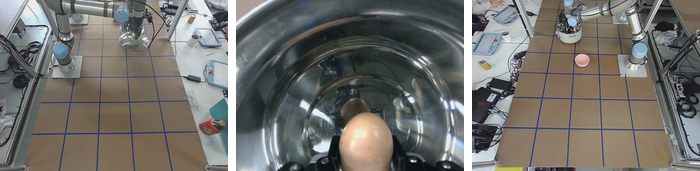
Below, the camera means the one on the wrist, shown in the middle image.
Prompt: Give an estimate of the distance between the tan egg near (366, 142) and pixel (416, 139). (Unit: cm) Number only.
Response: 10.6

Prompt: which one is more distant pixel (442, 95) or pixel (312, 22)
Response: pixel (442, 95)

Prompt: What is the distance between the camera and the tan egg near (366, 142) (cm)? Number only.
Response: 10.9

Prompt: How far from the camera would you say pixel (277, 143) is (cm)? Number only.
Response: 15.2

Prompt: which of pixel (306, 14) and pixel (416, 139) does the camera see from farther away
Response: pixel (416, 139)

